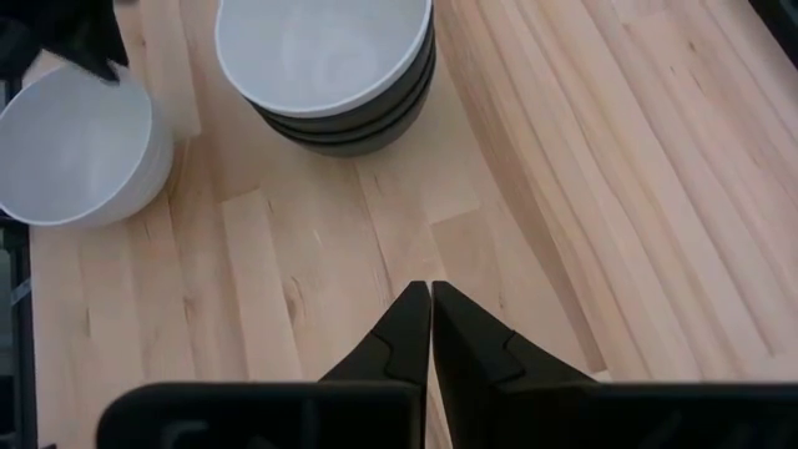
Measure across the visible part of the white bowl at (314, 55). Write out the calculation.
Actual size: about 12.8 cm
Edges: (220, 59), (413, 59)
Apparent size = 413 - 220 = 193 px
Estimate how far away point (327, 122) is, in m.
0.263
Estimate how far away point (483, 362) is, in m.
0.065
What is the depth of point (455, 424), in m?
0.081
